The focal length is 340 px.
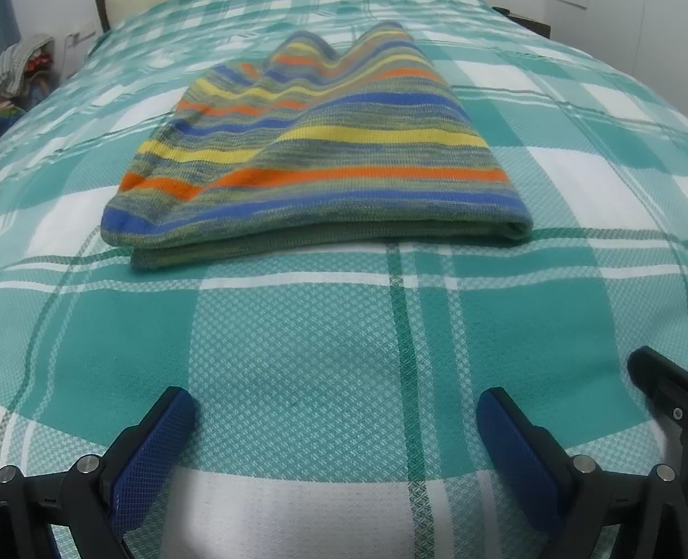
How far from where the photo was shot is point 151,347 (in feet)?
0.347

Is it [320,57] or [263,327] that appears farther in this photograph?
[320,57]

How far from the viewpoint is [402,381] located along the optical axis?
97 millimetres

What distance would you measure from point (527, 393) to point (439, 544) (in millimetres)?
54

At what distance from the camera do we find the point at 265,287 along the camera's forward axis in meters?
0.119

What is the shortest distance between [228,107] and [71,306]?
144 millimetres

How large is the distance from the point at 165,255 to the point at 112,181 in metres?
0.120

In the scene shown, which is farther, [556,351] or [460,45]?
[460,45]

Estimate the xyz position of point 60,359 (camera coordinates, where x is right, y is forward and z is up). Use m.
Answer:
(-0.120, 0.105, -0.033)

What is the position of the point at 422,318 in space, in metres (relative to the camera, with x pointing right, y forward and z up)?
(0.026, 0.109, -0.013)

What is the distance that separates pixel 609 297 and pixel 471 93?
7.59 inches

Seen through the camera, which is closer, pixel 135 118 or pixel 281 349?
pixel 281 349

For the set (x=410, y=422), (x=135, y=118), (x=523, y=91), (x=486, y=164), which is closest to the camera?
(x=410, y=422)

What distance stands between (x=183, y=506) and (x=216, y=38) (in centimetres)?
94.1

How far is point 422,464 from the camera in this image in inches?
3.27

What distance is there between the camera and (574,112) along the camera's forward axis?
215mm

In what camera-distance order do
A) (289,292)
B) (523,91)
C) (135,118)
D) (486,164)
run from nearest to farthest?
(289,292), (486,164), (523,91), (135,118)

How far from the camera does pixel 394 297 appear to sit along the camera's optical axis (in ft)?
0.373

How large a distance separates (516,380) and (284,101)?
188 mm

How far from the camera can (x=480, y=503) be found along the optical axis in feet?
0.244

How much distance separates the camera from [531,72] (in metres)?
0.270

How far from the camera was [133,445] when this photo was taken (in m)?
0.067

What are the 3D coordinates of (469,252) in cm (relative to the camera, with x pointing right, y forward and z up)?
(4.9, 12.7, 1.1)
